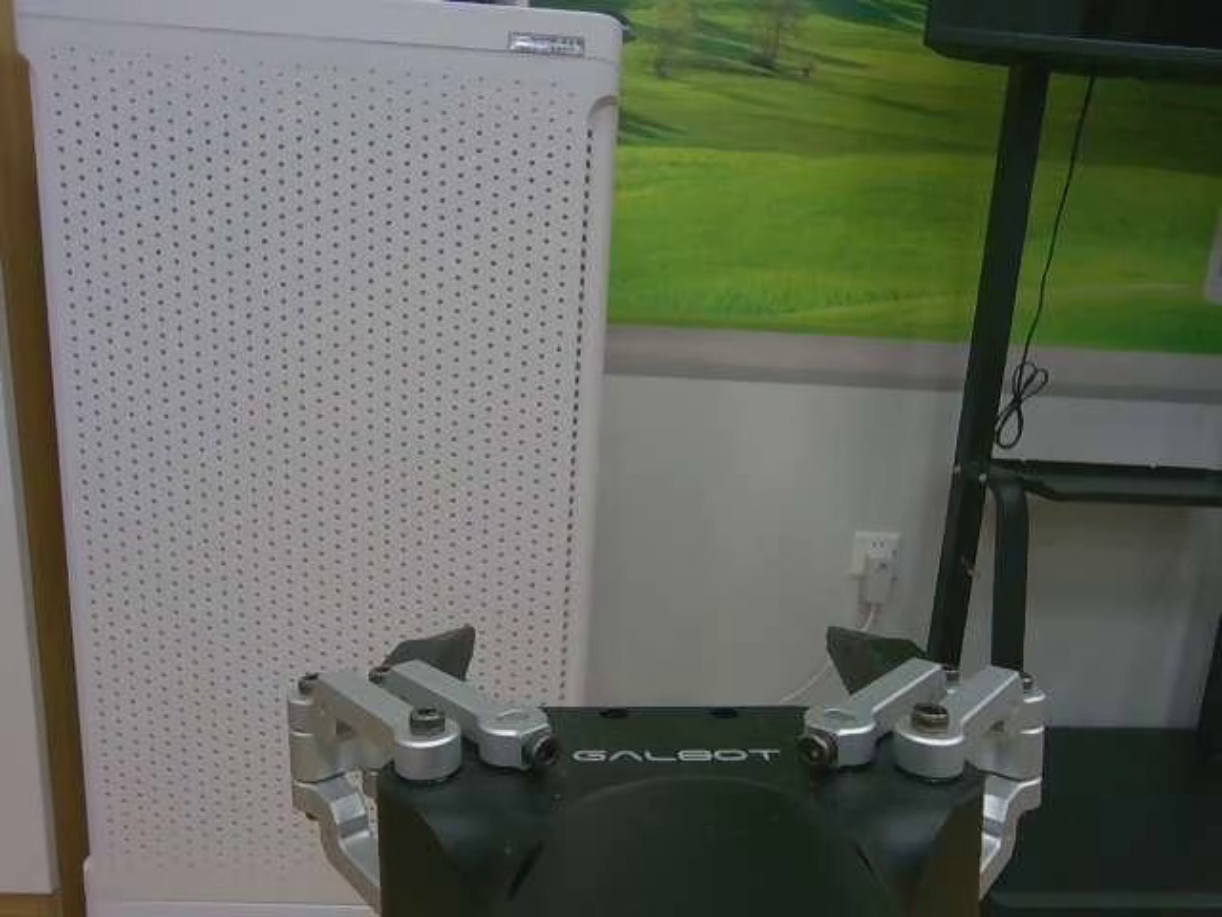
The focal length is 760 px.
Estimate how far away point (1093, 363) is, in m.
1.299
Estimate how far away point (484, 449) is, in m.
0.771
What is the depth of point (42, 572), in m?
0.824
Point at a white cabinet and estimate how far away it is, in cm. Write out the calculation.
Location: (316, 440)
Endpoints: (62, 456), (596, 456)
Span in pixels = 596 − 62 = 534 px
Real span ≈ 54.3 cm
Distance from the camera = focal length × real span / span in pixels = 760 × 54.3 / 534 = 77.3 cm
